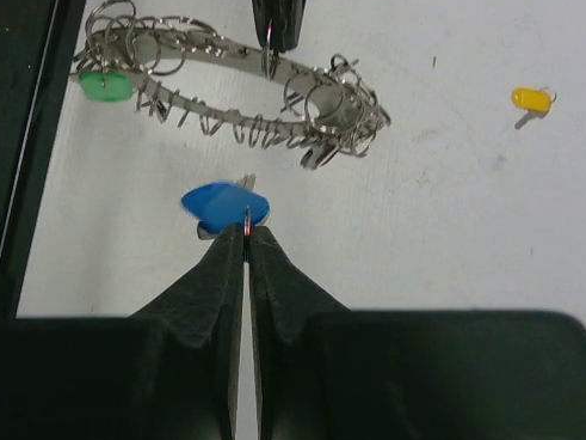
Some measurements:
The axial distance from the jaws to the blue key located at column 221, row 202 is 0.014 m.
